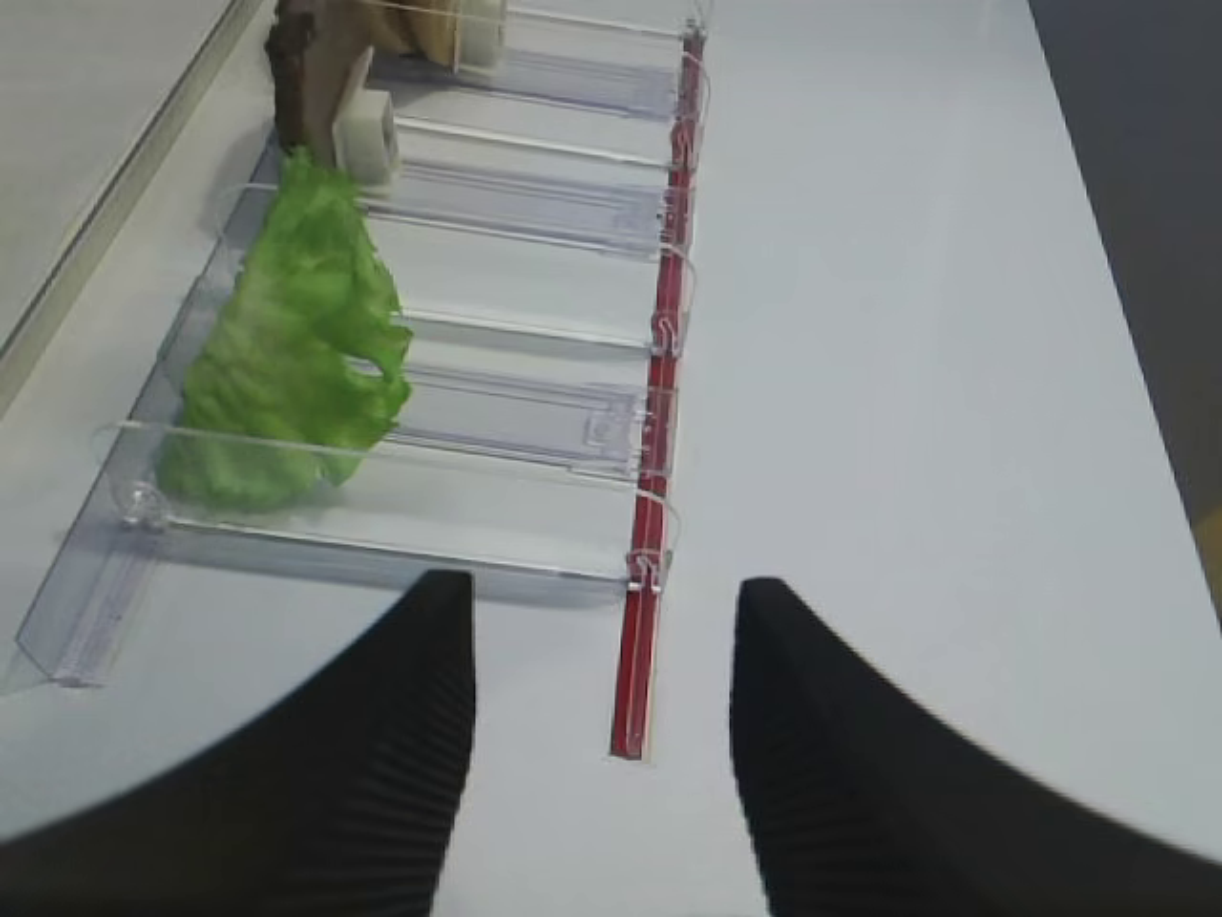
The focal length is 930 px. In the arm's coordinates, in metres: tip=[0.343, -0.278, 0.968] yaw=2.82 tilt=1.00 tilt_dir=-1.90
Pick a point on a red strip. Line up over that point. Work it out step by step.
Red strip: pixel (648, 633)
Spot straight below the gripper: (598, 877)
Offset right in the picture ≈ 0.015 m
Offset up in the picture ≈ 0.072 m
Picture right, in the arm's axes = (cos(yaw), sin(yaw)) = (cos(2.82), sin(2.82)) = (-0.949, 0.316)
Picture up, in the arm's axes = (-sin(yaw), cos(yaw)) = (-0.316, -0.949)
Move = offset right × picture right + offset up × picture up = 0.015 × (-0.949, 0.316) + 0.072 × (-0.316, -0.949) = (-0.037, -0.064) m
Target = tip + move = (0.343, -0.278) + (-0.037, -0.064) = (0.306, -0.342) m
Length of the move = √((-0.037)² + (-0.064)²) = 0.074 m
Lined up to begin with (within 0.02 m)? 0.074 ≥ 0.02, so no
